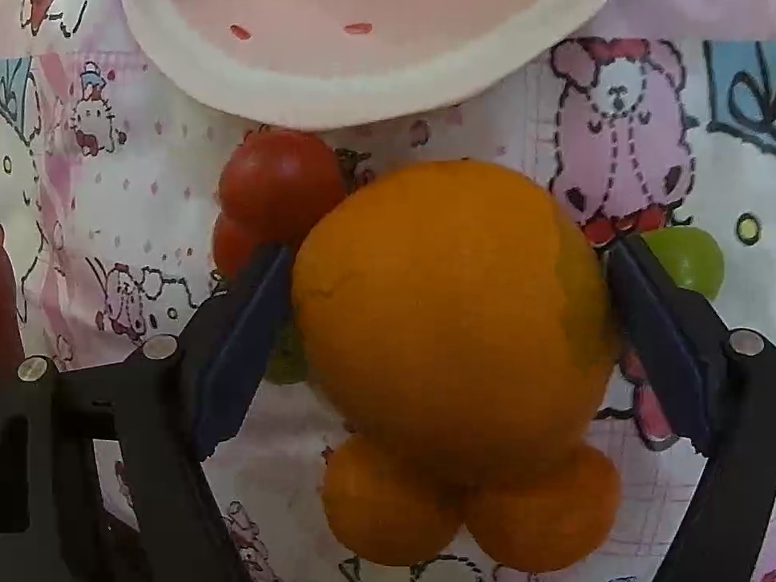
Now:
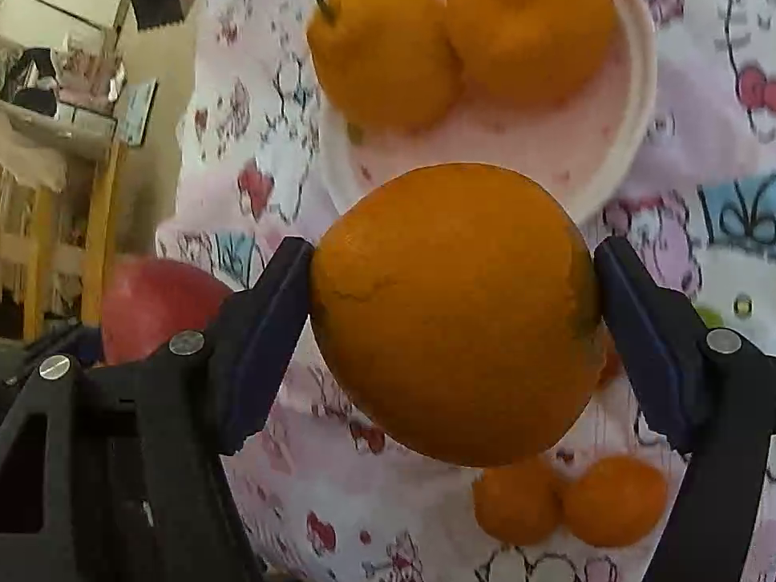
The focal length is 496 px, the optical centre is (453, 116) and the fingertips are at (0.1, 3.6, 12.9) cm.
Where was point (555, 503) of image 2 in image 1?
[453, 497]
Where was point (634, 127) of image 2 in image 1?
out of view
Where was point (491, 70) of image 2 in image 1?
out of view
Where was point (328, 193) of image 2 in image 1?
out of view
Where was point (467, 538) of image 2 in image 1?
[322, 522]
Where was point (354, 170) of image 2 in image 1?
out of view
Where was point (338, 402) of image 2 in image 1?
[130, 318]
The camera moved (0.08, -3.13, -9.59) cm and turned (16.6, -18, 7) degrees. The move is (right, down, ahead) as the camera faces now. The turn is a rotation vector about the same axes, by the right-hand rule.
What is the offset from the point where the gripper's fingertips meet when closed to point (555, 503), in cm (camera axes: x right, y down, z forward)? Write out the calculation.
Match in image 1: (453, 497)
Lens distortion: large, but it mostly cancels out here
Without the rotation = (453, 497) rotated by (-16.6, 18, -7) degrees = (728, 839)
Disparity in y = 839 - 503 = 336 px
Pixels from centre = 839 - 116 = 723 px
Depth = (focal length × move down - pixels from centre × move ahead) / disparity = (496 × (-3.13) - 723 × (-9.59)) / 336 = (-1552.48 - (-6933.57)) / 336 = 5381.09 / 336 = 16.0 cm
Right of the camera ≈ 4.3 cm
Down from the camera ≈ 16.5 cm
Offset = (right, down, depth) - fingertips = (4.3, 16.5, 16.0) - (0.1, 3.6, 12.9) = (4.2, 12.9, 3.1) cm
Would closing now pinch that exact spot? no
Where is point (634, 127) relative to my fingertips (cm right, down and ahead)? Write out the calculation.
Match in image 1: out of view, so can't triangulate
Depth ≈ 20.6 cm
Right of the camera ≈ 7.9 cm
Down from the camera ≈ 0.5 cm
Offset = (right, down, depth) - fingertips = (7.9, 0.5, 20.6) - (0.1, 3.6, 12.9) = (7.8, -3.1, 7.7) cm
Would closing now pinch that exact spot? no
